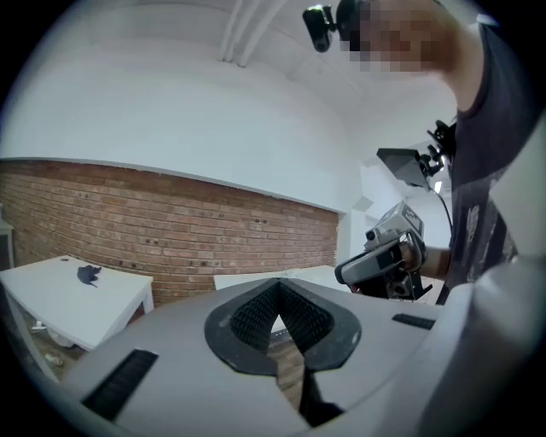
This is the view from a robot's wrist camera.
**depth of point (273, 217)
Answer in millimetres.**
1091 millimetres.

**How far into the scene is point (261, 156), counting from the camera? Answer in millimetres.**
910 millimetres.

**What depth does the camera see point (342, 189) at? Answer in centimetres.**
139.9 centimetres.

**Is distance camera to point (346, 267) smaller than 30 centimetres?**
Yes.

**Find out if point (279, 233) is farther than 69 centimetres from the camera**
Yes.

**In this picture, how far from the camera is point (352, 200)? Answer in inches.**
55.0 inches.

